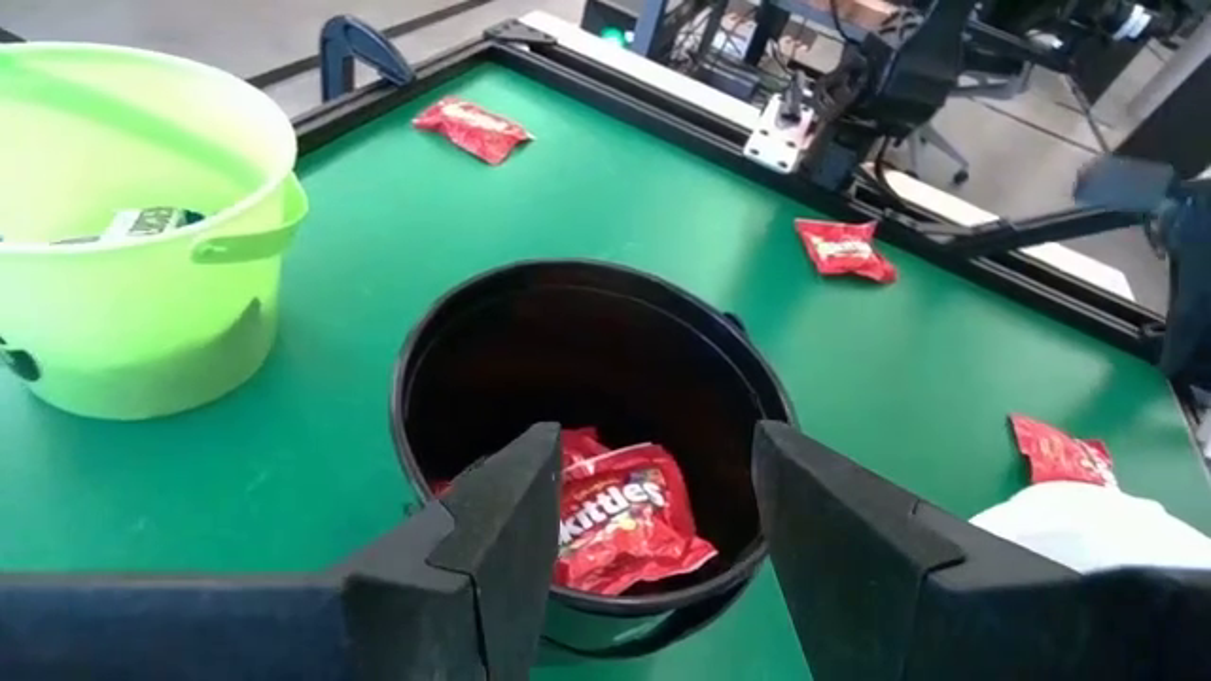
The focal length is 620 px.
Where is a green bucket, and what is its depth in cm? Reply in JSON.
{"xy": [137, 313], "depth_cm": 22.9}
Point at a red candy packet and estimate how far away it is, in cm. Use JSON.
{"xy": [485, 133], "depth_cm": 52.1}
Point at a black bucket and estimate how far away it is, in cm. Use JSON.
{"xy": [570, 341], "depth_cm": 27.8}
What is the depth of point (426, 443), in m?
0.239
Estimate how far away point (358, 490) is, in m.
0.287
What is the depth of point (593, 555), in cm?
23.0
